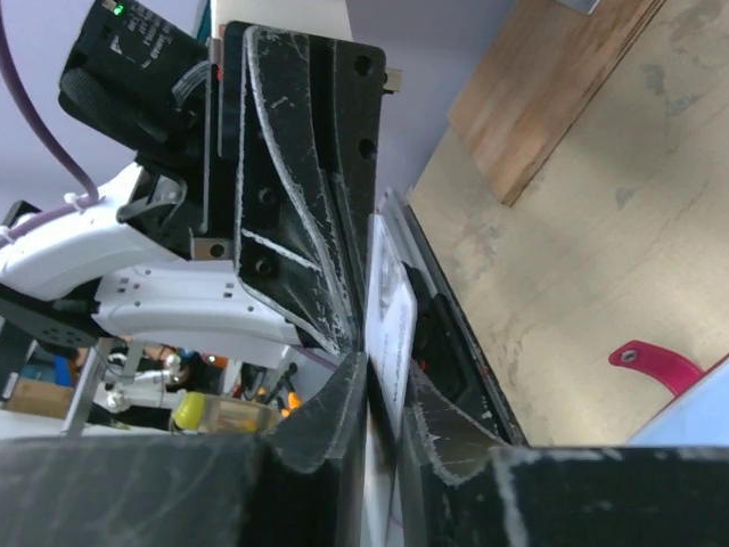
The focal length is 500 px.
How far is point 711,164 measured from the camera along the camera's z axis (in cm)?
29.9

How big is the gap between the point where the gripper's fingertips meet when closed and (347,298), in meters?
0.03

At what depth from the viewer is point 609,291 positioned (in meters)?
0.34

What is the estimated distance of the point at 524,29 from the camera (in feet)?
1.74

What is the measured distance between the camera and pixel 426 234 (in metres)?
0.63

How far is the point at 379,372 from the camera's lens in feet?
0.39

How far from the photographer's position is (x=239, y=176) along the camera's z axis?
0.647 ft

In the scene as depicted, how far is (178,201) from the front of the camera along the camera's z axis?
1.007 ft

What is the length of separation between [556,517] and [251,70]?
0.18 m

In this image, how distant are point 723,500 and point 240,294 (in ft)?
1.54

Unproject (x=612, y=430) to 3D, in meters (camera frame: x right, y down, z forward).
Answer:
(0.160, 0.101, 0.308)

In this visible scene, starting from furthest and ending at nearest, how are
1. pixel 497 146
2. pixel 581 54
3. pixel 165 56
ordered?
1. pixel 497 146
2. pixel 581 54
3. pixel 165 56

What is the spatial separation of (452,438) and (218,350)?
2.030 feet

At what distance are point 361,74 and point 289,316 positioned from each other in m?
0.10

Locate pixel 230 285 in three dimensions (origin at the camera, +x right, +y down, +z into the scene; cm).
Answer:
(-12.8, 1.2, 48.1)

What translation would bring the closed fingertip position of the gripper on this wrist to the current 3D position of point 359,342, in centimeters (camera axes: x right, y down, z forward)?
(-0.7, -0.7, 0.8)

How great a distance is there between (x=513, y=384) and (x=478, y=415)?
44 millimetres

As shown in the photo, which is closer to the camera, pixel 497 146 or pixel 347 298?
pixel 347 298

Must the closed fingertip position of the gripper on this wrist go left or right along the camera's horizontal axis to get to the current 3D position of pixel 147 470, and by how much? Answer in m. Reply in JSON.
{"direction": "left", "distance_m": 0.020}

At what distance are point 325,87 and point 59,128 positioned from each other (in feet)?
2.02

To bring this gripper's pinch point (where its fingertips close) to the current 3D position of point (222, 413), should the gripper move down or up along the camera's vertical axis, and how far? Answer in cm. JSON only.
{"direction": "down", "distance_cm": 19.9}

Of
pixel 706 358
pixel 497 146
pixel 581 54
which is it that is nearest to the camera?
pixel 706 358

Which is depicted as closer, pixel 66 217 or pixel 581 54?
pixel 66 217

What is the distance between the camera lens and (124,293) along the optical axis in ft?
1.56

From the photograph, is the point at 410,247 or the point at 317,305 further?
the point at 410,247

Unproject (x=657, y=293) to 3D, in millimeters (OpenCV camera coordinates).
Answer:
(188, 13, 307)

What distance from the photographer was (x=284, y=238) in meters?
0.20
